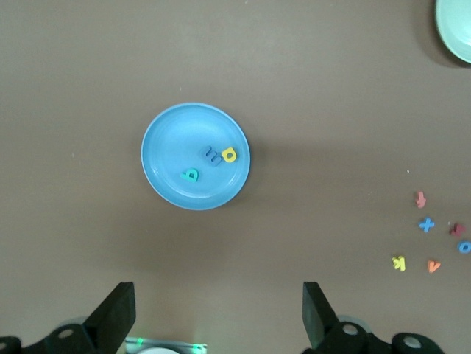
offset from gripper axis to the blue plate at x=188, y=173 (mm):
83 left and 41 up
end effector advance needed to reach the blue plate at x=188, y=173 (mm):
381
